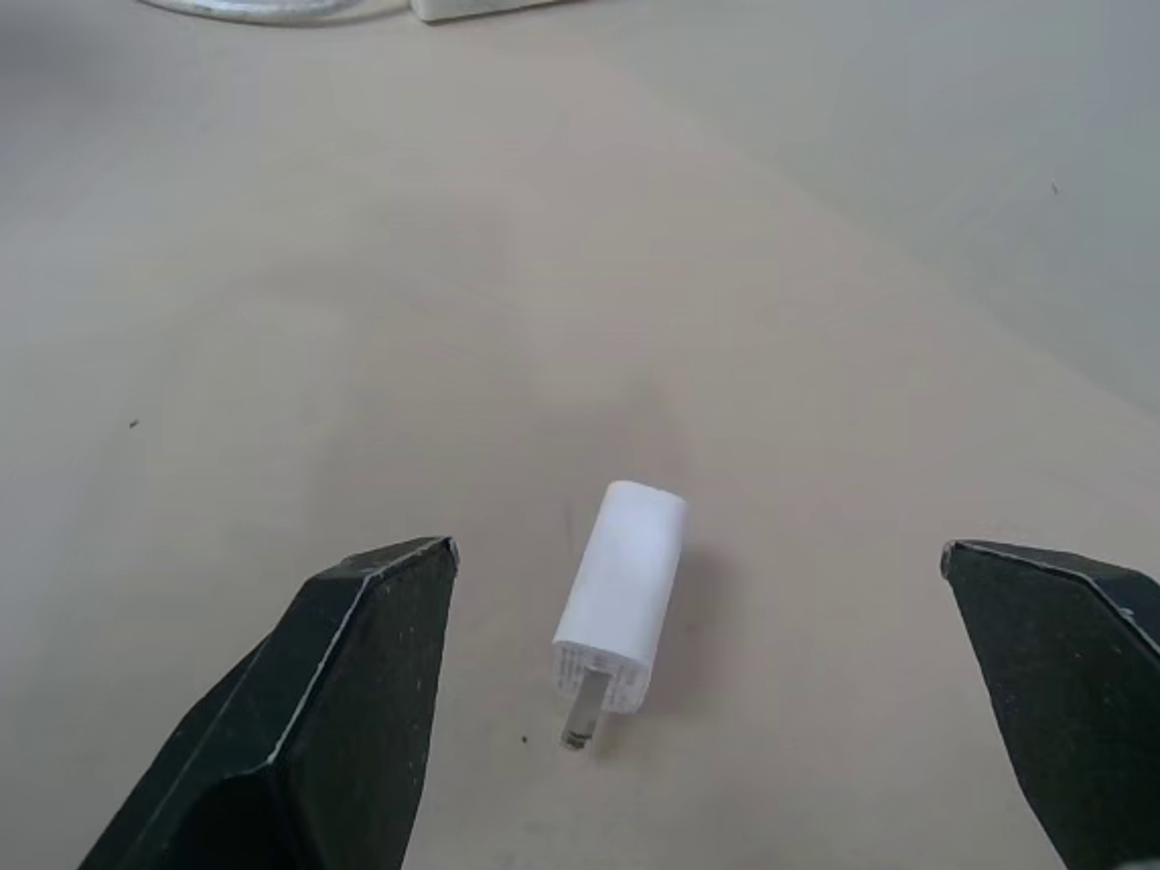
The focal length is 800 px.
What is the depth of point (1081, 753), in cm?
7.4
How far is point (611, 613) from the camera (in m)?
0.16
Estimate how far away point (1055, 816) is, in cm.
7.9
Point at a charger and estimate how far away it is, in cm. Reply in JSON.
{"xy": [625, 591], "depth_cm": 16.2}
